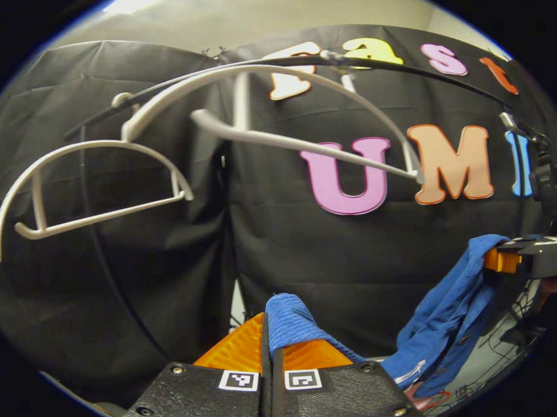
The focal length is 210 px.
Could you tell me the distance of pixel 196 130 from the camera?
697 millimetres

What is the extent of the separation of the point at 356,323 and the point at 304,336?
84.0 cm

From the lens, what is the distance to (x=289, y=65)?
19.9 centimetres

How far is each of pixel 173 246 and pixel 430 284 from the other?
903 millimetres

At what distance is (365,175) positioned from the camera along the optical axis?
0.65 meters

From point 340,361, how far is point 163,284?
0.61 meters

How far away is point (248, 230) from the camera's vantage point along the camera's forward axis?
0.85 meters

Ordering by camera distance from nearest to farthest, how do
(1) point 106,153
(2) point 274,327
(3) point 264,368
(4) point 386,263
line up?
(3) point 264,368 < (2) point 274,327 < (1) point 106,153 < (4) point 386,263

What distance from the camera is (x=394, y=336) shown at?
653 millimetres

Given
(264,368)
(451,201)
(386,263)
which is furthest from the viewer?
(386,263)

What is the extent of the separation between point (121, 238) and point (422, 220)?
0.90 m

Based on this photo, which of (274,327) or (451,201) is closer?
(274,327)

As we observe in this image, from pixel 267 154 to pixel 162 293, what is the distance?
0.66 meters

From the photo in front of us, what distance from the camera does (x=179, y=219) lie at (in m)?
0.61

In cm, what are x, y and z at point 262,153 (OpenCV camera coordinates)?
(-6.2, -23.8, 77.7)

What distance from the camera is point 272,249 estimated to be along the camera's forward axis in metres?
0.82

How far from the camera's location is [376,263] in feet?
2.17

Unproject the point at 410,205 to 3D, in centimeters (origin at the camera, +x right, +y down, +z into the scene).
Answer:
(42.9, -1.5, 59.1)

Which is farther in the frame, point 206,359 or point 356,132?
point 356,132

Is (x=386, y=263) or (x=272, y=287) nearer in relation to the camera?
(x=386, y=263)

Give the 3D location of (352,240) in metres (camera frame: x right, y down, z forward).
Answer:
(0.259, 0.125, 0.690)

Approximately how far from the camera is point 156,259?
51.6cm

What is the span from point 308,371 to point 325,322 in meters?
0.88
